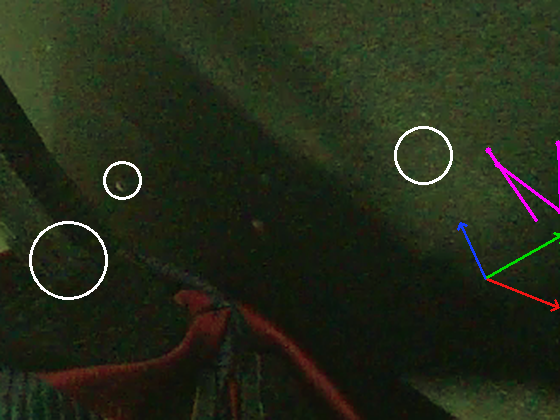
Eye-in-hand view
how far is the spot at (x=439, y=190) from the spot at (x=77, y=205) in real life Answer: 5.0 cm.
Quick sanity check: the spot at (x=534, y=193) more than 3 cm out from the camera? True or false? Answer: True.
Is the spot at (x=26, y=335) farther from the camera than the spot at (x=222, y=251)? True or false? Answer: False.
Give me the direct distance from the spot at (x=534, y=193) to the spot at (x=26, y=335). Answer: 5.7 cm.
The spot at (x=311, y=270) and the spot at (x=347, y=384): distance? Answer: 1.6 cm.
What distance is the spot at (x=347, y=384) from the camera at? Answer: 9.3 cm.
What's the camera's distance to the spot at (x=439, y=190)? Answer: 7.8 cm.
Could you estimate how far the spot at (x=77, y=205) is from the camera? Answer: 9.4 cm.
